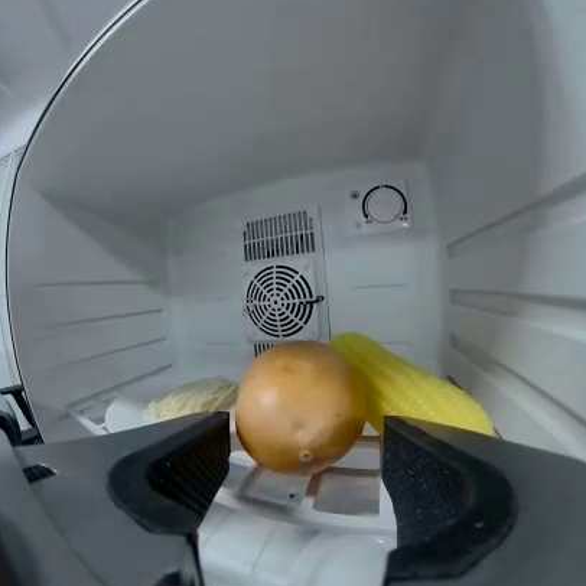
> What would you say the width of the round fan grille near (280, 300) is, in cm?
About 8.1 cm.
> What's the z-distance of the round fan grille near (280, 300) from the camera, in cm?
About 23.4 cm.
